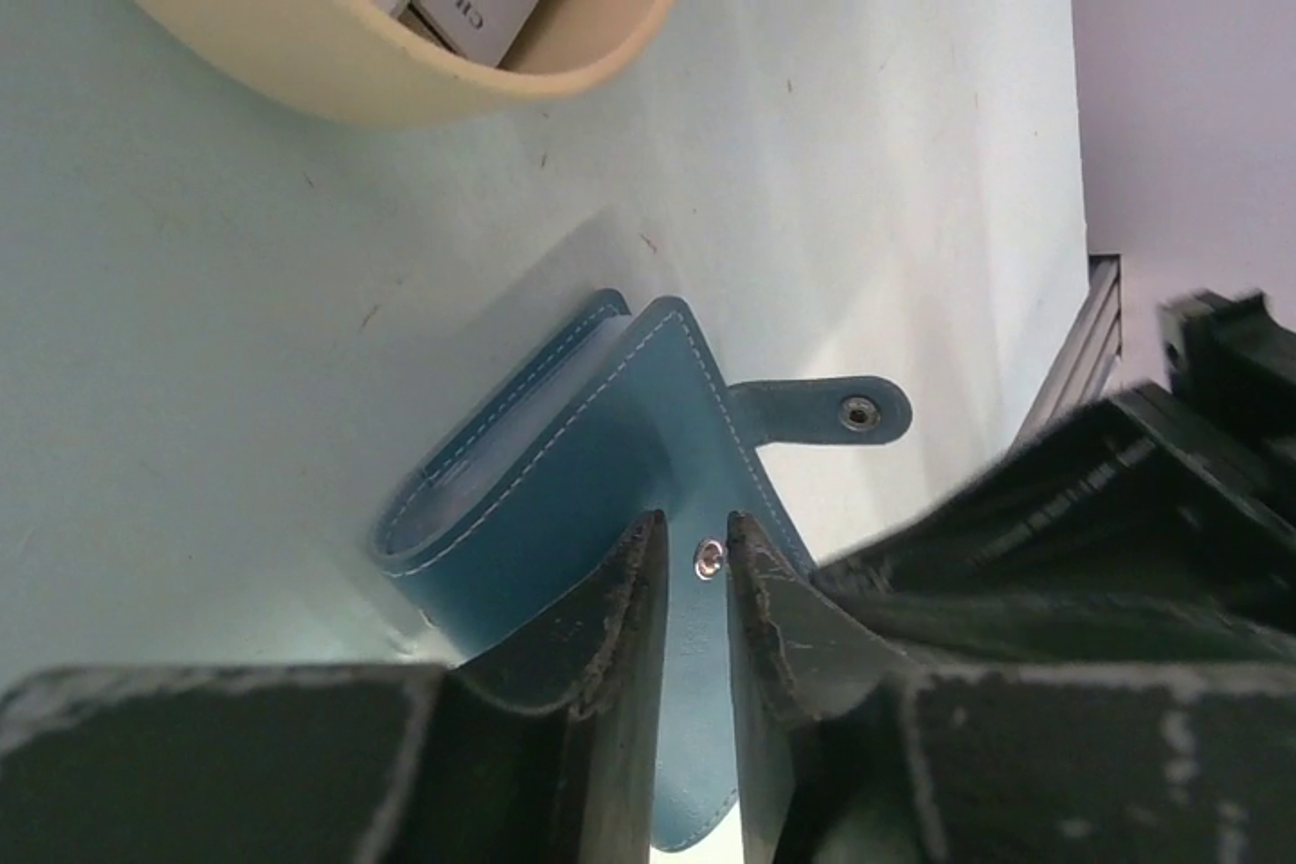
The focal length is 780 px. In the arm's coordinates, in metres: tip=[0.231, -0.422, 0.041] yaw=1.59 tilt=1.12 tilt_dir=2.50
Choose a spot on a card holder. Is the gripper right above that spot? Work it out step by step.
Card holder: at (616, 432)
Spot straight below the gripper: (581, 509)
Offset right in the image: about -0.013 m, ignoring height (the point only appears right of the landing spot because of the viewpoint)
Offset up in the image: about 0.019 m
Image right, in the arm's axes = (cos(yaw), sin(yaw)) = (cos(1.59), sin(1.59)) = (-0.019, 1.000)
Image up, in the arm's axes = (-sin(yaw), cos(yaw)) = (-1.000, -0.019)
Move = offset right * image right + offset up * image up = -0.013 * (-0.019, 1.000) + 0.019 * (-1.000, -0.019) = (-0.019, -0.013) m
New position = tip + move = (0.231, -0.422) + (-0.019, -0.013) = (0.212, -0.435) m
Length of the move = sqrt((-0.019)^2 + (-0.013)^2) = 0.023 m
Lined up (within 0.02 m)? 0.023 >= 0.02, so no
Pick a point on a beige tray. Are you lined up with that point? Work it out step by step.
Beige tray: at (324, 54)
Spot straight below the gripper: (581, 509)
Offset right in the image: about -0.070 m
Offset up in the image: about 0.067 m
Image right, in the arm's axes = (cos(yaw), sin(yaw)) = (cos(1.59), sin(1.59)) = (-0.019, 1.000)
Image up, in the arm's axes = (-sin(yaw), cos(yaw)) = (-1.000, -0.019)
Move = offset right * image right + offset up * image up = -0.070 * (-0.019, 1.000) + 0.067 * (-1.000, -0.019) = (-0.066, -0.071) m
New position = tip + move = (0.231, -0.422) + (-0.066, -0.071) = (0.165, -0.493) m
Length of the move = sqrt((-0.066)^2 + (-0.071)^2) = 0.097 m
Lined up (within 0.02 m)? 0.097 >= 0.02, so no
